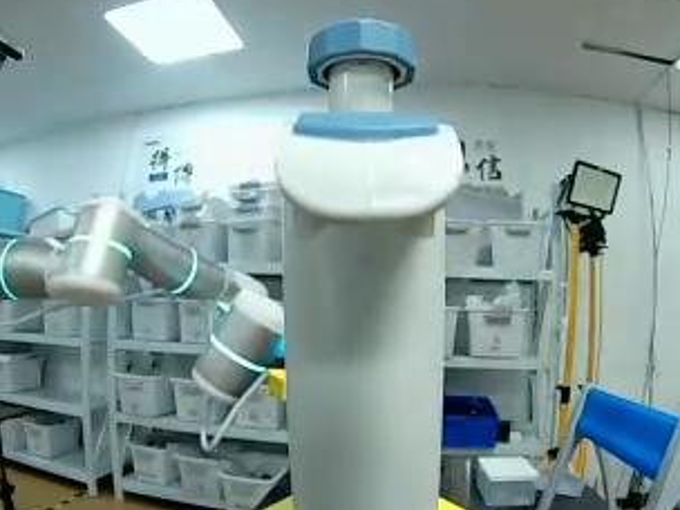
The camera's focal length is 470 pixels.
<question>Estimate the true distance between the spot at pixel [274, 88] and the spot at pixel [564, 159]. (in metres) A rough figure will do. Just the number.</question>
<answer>1.9</answer>
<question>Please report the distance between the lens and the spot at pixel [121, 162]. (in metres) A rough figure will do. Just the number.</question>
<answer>3.2</answer>
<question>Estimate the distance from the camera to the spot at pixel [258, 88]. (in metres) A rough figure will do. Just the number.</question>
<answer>3.0</answer>
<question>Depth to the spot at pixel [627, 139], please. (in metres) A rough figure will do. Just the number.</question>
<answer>2.6</answer>
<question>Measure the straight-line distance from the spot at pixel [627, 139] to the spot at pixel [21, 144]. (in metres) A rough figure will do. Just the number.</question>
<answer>4.8</answer>
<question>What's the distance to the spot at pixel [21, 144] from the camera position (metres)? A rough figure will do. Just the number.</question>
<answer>3.5</answer>
